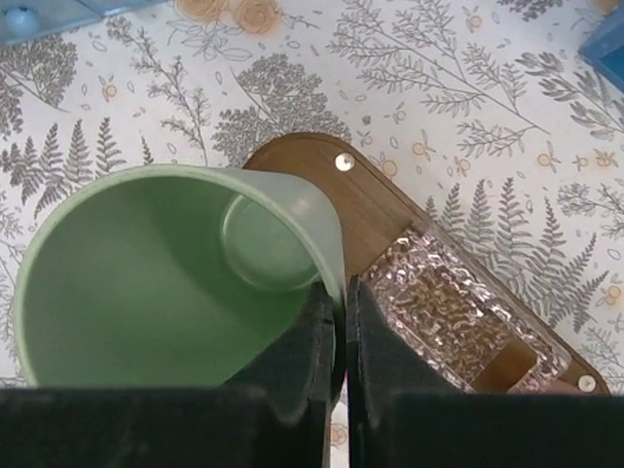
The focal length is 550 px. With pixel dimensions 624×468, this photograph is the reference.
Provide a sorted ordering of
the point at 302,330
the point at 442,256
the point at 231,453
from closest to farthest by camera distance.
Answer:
the point at 231,453 < the point at 302,330 < the point at 442,256

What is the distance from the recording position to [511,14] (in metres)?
0.364

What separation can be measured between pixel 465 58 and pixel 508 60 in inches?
1.18

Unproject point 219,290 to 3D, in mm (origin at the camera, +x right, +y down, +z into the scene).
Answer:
(-35, 21, 213)

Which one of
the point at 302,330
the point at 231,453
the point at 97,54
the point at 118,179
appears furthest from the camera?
the point at 97,54

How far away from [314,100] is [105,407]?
0.359 metres

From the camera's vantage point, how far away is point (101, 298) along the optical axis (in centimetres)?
16.7

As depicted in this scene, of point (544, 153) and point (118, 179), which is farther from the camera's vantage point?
point (544, 153)

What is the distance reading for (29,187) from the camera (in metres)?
0.398

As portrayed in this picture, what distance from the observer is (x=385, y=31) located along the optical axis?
0.372m

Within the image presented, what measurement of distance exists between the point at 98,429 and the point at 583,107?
0.400 meters

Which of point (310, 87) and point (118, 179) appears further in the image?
point (310, 87)

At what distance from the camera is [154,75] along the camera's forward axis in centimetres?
38.6

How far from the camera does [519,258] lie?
37.4 cm

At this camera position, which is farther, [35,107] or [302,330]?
[35,107]

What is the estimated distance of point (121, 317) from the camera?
172 millimetres

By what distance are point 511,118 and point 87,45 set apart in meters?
0.302

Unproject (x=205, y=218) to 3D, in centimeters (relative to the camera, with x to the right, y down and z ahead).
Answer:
(-4.0, -0.6, 20.8)

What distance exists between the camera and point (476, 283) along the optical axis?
0.890 feet

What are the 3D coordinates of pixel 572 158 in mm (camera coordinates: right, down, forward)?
(182, -53, 367)

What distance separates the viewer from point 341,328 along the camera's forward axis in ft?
0.349

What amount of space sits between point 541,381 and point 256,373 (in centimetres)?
23.0
